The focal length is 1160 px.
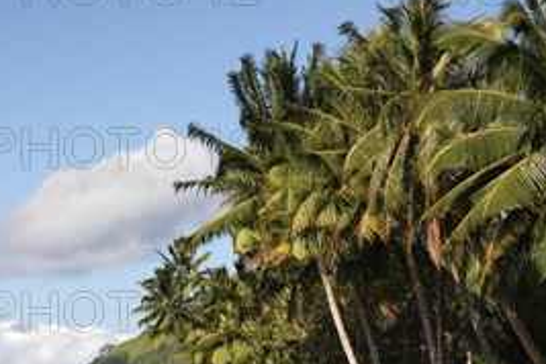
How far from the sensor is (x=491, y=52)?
32.4 metres

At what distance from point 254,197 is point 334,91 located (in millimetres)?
5385

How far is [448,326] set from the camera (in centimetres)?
5102

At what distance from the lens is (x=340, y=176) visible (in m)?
41.6

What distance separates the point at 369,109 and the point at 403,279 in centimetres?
1020

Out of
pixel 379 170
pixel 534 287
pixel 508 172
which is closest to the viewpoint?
pixel 508 172

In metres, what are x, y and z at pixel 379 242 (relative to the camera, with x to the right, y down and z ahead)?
(4.02, 2.29, 44.26)

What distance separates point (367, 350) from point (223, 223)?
9415 millimetres

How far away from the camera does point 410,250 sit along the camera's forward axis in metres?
39.4

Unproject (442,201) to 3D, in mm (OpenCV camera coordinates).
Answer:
(4708, 547, 32655)

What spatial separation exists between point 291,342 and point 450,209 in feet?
65.1

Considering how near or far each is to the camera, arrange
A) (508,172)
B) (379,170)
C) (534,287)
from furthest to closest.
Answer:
(534,287) → (379,170) → (508,172)

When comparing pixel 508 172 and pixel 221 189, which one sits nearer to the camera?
pixel 508 172

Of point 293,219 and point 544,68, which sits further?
point 293,219

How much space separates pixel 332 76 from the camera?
43.3 m

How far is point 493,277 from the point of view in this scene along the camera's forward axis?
38191 millimetres

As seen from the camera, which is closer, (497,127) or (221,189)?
(497,127)

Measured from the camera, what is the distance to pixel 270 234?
1826 inches

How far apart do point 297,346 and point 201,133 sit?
37.8 feet

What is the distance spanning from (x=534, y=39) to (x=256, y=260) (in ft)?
56.1

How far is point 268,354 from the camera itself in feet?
253

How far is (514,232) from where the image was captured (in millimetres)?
34133

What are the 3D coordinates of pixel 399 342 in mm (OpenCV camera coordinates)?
(5564, 7080, 51376)
